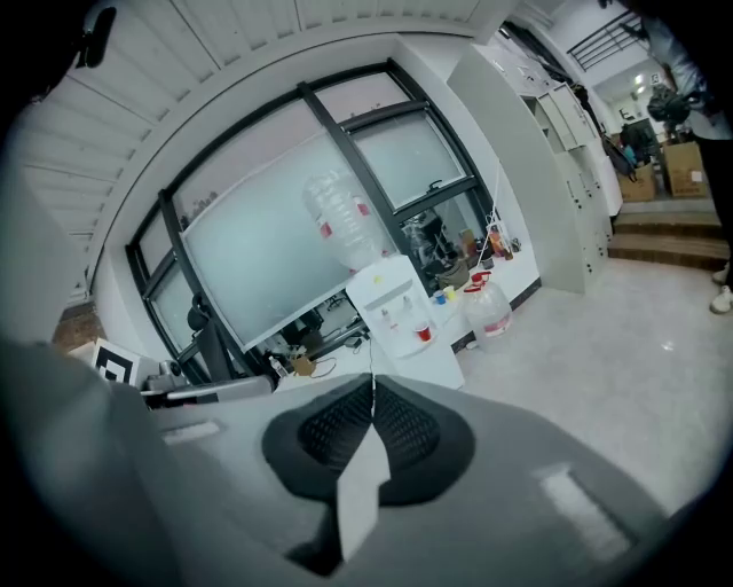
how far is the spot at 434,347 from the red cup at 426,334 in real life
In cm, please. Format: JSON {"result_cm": 11.6}
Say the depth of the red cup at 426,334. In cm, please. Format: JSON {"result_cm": 76.4}
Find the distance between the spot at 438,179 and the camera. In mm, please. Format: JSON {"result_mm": 1276}
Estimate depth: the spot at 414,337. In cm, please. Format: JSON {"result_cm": 81.8}
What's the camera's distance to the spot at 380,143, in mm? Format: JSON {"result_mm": 1181}
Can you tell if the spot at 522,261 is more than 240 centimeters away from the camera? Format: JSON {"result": false}
